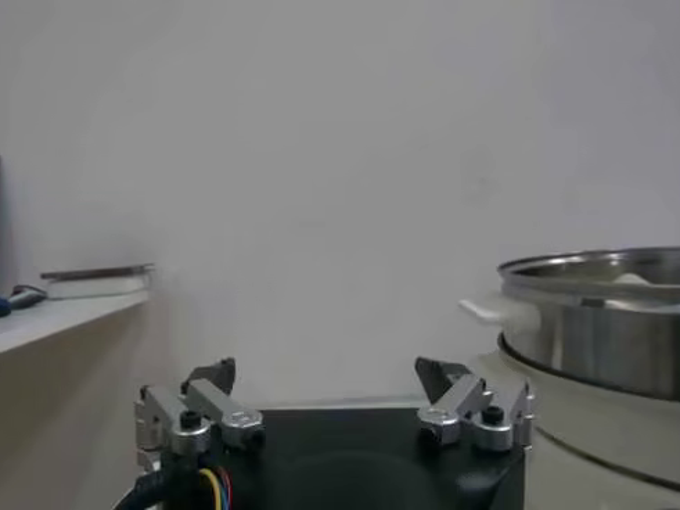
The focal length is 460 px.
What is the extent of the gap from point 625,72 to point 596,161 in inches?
5.15

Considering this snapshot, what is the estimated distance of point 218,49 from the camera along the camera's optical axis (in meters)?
0.680

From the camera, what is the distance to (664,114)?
2.274 feet

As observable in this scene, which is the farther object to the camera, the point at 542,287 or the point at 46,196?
the point at 46,196

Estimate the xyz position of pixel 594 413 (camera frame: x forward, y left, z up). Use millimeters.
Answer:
(321, -173, -108)

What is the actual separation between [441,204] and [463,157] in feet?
0.251

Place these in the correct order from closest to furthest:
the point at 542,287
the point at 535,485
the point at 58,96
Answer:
the point at 542,287 < the point at 535,485 < the point at 58,96

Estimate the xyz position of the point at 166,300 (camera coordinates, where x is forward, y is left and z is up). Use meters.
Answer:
(0.703, 0.277, -0.072)

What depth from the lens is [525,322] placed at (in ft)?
1.178

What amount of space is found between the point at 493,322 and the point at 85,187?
63.3 centimetres

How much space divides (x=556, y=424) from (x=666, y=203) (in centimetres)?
51.3

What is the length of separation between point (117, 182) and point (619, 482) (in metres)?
0.706

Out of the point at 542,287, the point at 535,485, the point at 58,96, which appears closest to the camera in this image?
the point at 542,287

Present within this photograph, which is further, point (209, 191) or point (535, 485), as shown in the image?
point (209, 191)

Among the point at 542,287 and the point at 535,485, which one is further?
the point at 535,485

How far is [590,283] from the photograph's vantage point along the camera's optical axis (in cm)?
32.4

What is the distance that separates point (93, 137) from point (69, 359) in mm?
360

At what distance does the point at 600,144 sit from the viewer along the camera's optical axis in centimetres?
69.6

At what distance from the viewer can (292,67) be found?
2.242ft

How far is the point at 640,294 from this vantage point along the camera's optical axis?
11.79 inches

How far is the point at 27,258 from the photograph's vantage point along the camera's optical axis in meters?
0.691

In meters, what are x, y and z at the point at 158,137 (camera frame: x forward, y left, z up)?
(0.685, 0.283, 0.181)

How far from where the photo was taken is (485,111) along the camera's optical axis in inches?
27.25
